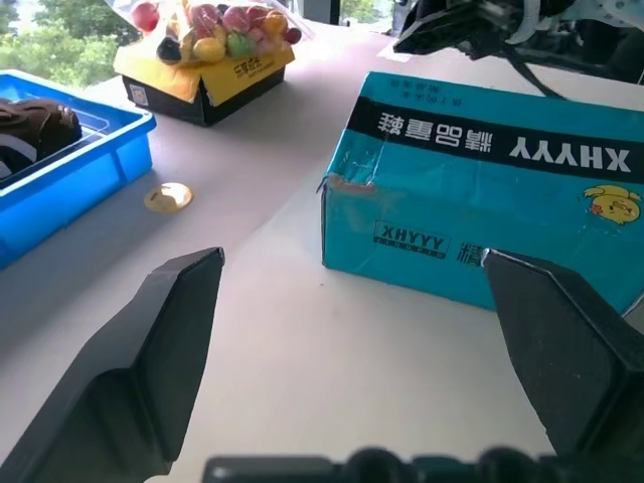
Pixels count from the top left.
How far from the camera would you say point x=539, y=15 is, in mm? About 294 mm.
Determine whether point x=166, y=458 or the point located at x=492, y=201 is closer to the camera. Point x=166, y=458.
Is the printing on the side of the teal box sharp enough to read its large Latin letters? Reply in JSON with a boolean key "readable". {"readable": true}
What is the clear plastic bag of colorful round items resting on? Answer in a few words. A yellow and black box
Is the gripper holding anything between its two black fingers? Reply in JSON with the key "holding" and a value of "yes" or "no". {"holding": "no"}
